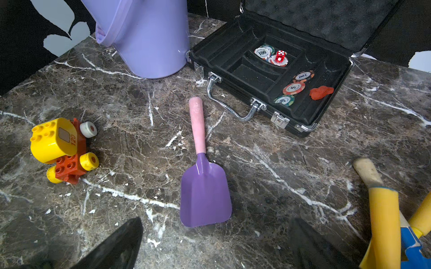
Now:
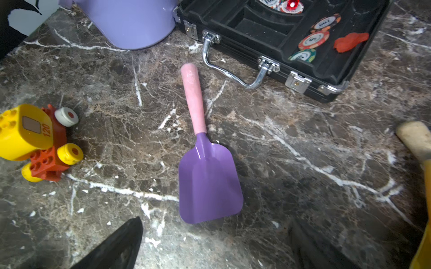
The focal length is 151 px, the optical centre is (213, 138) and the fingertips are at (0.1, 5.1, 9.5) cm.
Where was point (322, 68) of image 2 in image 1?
[300, 110]
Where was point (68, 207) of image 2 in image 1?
[81, 207]
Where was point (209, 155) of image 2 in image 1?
[206, 172]
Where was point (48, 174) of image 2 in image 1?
[70, 177]
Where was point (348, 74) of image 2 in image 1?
[317, 118]
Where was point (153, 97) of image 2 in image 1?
[163, 119]
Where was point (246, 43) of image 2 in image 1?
[242, 86]
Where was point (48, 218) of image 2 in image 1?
[62, 216]
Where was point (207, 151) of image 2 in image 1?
[206, 168]
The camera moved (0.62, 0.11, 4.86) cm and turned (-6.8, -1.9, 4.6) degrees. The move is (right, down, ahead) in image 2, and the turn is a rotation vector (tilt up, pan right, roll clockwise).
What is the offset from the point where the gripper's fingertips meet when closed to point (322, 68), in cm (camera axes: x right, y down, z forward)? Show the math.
Same point in image 1: (300, 110)
Lens distortion: small
Corrected for the turn = (300, 110) rotated by (6.8, 1.9, -4.6) degrees = (306, 83)
Parallax in x = 306 − 322 = -16 px
Pixels from centre = 306 − 213 = 93 px
Depth = (focal length × move right − pixels from centre × move ahead) ÷ parallax = (151 × 0.62 − 93 × 4.86) ÷ (-16) = (93.62 − 451.98) ÷ (-16) = -358.36 ÷ (-16) = 22.4 cm
Right of the camera ≈ 16.3 cm
Down from the camera ≈ -9.8 cm
From the fingertips = (right, down, depth) − fingertips = (16.3, -9.8, 22.4) − (0.1, 5.1, 9.5) = (16.2, -14.9, 12.9) cm
Between the fingers? no
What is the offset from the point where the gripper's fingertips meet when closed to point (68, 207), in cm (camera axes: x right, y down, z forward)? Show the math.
Same point in image 1: (81, 207)
Lens distortion: small
Corrected for the turn = (81, 207) rotated by (6.8, 1.9, -4.6) degrees = (100, 194)
Parallax in x = 100 − 68 = 32 px
Pixels from centre = 100 − 213 = -113 px
Depth = (focal length × move right − pixels from centre × move ahead) ÷ parallax = (151 × 0.62 − (-113) × 4.86) ÷ 32 = (93.62 − (-549.18)) ÷ 32 = 642.8 ÷ 32 = 20.1 cm
Right of the camera ≈ -19.3 cm
Down from the camera ≈ 8.6 cm
From the fingertips = (right, down, depth) − fingertips = (-19.3, 8.6, 20.1) − (0.1, 5.1, 9.5) = (-19.4, 3.5, 10.6) cm
Between the fingers? no
